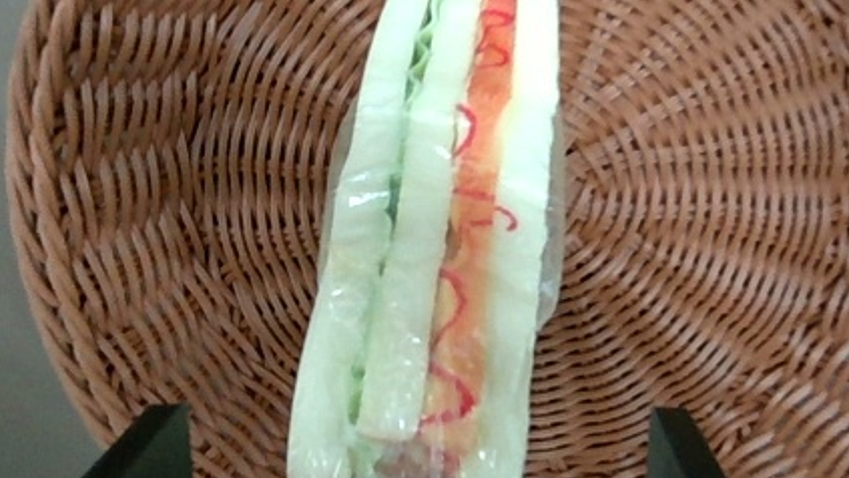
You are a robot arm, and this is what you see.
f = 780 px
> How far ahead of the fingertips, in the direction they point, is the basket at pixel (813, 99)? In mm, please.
I'd say 100 mm.
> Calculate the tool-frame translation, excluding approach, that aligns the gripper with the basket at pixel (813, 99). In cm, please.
It's 12.1 cm to the right and 6.0 cm up in the gripper's frame.
